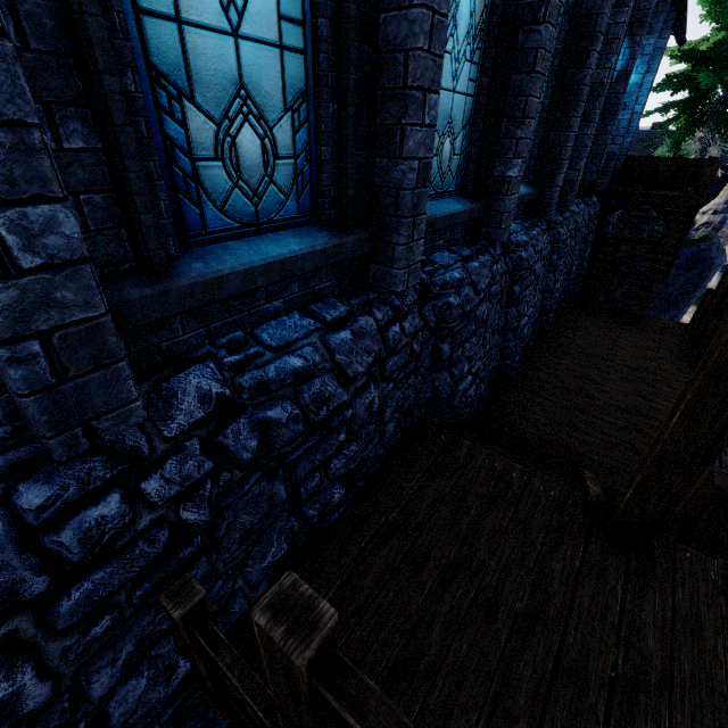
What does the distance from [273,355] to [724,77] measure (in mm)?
20607

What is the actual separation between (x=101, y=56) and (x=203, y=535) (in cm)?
258

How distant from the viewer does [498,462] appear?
419cm

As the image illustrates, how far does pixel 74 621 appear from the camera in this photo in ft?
5.75

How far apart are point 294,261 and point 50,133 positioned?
149 centimetres

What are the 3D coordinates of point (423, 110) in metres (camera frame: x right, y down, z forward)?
(0.50, -2.13, 3.07)

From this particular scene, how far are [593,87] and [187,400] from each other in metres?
10.6

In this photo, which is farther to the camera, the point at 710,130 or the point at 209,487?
the point at 710,130

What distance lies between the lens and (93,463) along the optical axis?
191 cm

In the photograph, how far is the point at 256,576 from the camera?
9.16ft

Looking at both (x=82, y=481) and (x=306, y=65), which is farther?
(x=306, y=65)

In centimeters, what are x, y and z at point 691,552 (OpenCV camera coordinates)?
(298, 172, 332)

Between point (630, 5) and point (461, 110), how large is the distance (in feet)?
21.4

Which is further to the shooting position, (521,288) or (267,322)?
(521,288)

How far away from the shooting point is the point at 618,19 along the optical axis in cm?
746

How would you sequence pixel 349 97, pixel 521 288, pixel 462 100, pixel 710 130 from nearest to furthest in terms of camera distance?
pixel 349 97, pixel 462 100, pixel 521 288, pixel 710 130

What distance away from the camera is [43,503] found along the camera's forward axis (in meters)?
1.71

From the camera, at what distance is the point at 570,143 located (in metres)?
7.26

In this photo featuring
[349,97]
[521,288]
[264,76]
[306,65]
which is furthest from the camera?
[521,288]

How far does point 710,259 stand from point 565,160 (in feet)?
43.4

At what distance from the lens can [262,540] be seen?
281cm

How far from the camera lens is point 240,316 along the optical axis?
2.81 m

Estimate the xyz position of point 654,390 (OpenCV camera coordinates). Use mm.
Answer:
(6016, 553, 7535)
